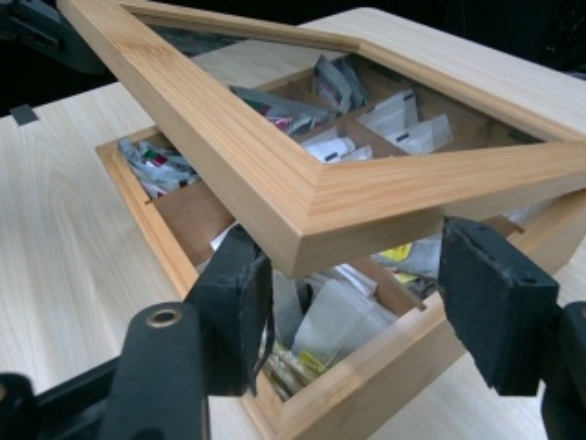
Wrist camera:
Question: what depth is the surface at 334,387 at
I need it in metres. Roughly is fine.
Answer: I'd say 0.14 metres.

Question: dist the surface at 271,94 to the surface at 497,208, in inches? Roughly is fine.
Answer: They're about 8 inches apart.

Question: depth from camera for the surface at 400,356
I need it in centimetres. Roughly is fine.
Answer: It's roughly 15 centimetres from the lens.

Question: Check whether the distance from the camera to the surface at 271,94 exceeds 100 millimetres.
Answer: Yes.

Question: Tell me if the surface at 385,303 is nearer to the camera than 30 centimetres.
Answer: Yes.

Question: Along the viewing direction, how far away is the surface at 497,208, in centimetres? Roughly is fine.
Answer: It's roughly 13 centimetres from the lens.

